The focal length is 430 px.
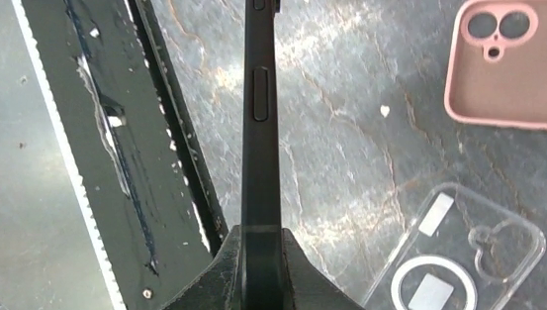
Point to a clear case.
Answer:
(455, 265)

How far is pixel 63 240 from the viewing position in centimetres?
42.4

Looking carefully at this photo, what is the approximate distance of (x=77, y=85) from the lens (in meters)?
0.402

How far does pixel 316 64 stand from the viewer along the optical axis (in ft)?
1.036

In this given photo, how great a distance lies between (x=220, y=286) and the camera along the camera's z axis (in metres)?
0.091

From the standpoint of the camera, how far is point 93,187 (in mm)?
403

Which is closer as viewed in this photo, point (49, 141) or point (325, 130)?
point (325, 130)

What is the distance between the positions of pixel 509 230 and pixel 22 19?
18.24 inches

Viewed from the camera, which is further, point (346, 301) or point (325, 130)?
point (325, 130)

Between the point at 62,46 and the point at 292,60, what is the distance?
23.0cm

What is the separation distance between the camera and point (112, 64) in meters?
0.387

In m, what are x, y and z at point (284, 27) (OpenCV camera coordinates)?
(0.008, -0.094, 0.323)

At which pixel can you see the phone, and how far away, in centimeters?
[259,98], 10.6 centimeters

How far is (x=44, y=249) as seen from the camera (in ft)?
1.430

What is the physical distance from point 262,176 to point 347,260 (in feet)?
0.780

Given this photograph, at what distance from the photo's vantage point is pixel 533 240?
266mm

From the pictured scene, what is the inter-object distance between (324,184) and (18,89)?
1.082ft

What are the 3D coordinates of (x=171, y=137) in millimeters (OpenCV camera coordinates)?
(-88, -15, 368)

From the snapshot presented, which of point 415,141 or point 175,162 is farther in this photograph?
point 175,162
